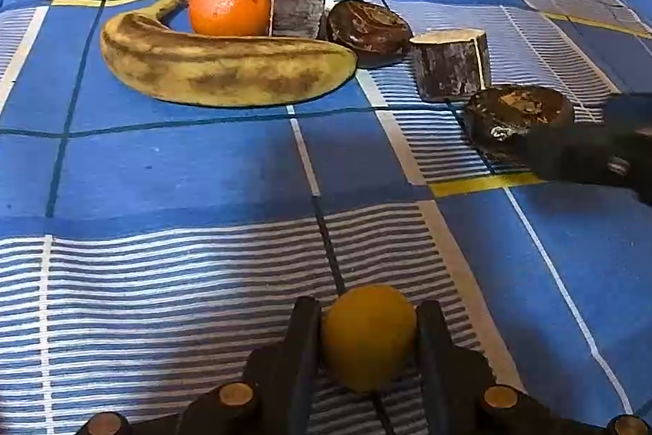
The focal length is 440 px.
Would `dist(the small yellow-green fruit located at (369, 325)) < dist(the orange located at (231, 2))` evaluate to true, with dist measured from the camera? Yes
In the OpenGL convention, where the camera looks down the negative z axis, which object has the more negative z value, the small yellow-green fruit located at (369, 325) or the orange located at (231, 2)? The orange
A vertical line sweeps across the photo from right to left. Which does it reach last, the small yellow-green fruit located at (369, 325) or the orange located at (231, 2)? The orange
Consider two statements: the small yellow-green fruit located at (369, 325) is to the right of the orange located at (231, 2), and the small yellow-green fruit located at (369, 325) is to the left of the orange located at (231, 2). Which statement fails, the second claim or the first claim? The second claim
